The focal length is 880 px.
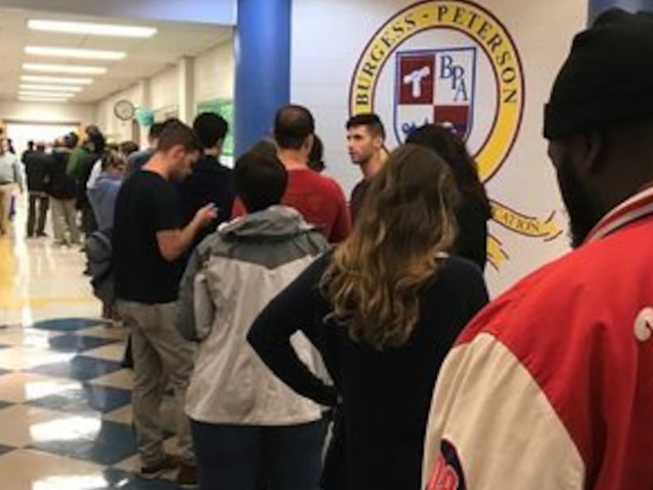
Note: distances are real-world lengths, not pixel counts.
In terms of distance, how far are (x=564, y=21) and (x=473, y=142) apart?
119cm

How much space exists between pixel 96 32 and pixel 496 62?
18.9 feet

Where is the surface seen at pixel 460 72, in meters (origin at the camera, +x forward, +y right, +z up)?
(7.20, 1.10, 1.41)

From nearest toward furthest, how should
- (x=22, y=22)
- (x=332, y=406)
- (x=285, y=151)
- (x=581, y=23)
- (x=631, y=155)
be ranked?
1. (x=631, y=155)
2. (x=332, y=406)
3. (x=285, y=151)
4. (x=581, y=23)
5. (x=22, y=22)

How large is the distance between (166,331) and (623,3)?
13.3ft

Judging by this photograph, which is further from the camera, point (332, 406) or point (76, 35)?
point (76, 35)

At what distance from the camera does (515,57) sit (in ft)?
22.7

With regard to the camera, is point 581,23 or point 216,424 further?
point 581,23

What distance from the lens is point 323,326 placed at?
6.76ft

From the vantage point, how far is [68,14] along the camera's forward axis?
24.2 feet

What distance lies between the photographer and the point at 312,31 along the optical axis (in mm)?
7712

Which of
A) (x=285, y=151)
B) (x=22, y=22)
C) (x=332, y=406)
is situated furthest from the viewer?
(x=22, y=22)

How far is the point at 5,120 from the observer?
26.6 metres

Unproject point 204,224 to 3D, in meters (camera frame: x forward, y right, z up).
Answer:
(3.75, -0.52, 0.08)

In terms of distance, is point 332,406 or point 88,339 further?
point 88,339

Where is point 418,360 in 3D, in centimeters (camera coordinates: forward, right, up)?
(196, 21, -26)

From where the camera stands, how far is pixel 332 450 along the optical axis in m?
2.08

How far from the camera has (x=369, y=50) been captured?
7586 mm

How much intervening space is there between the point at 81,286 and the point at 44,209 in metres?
6.16

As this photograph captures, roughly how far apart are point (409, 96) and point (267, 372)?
209 inches

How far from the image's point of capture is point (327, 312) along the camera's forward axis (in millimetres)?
2065

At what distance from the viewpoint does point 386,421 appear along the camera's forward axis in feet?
6.44

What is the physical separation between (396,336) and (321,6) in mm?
6179
